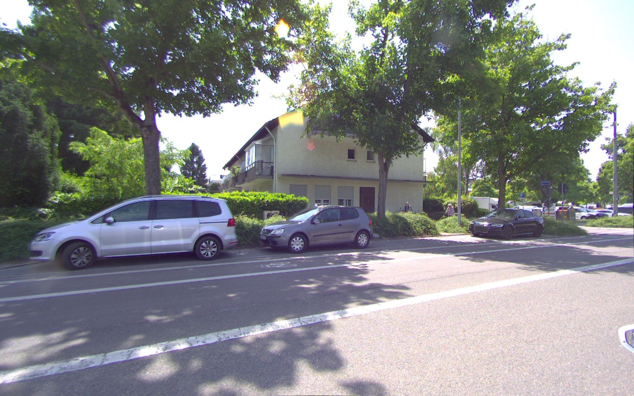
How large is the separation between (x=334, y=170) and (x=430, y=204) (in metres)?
9.03

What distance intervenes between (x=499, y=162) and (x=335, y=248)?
1540cm

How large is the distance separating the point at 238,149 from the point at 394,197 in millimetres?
17242

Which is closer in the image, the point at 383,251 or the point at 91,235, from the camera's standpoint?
the point at 91,235

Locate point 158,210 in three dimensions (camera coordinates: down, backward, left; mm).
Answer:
(251, -8361, 4149)

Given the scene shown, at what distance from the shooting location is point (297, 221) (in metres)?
10.4

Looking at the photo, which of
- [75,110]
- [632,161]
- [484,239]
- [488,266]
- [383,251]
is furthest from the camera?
[632,161]

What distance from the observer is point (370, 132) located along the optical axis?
50.9 feet

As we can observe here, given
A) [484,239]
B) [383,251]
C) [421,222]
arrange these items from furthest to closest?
[421,222]
[484,239]
[383,251]

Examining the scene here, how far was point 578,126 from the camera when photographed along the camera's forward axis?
18.7 metres

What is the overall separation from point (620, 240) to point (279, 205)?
15439 millimetres

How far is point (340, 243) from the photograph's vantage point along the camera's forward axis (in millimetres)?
12088

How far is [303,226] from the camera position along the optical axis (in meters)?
10.4

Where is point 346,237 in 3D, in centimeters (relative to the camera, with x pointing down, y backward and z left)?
(122, -1122, -92)

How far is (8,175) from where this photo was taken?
11513mm

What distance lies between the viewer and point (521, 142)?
2143 centimetres

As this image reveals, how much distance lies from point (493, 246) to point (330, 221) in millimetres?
6192

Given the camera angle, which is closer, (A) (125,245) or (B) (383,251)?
(A) (125,245)

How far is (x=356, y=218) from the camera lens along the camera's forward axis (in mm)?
11566

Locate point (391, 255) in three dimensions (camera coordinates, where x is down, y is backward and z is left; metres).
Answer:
(1.56, -9.62, -2.14)

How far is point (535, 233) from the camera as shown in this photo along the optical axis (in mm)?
17523

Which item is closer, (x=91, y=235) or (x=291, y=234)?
(x=91, y=235)

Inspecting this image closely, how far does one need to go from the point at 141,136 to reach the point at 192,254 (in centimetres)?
460
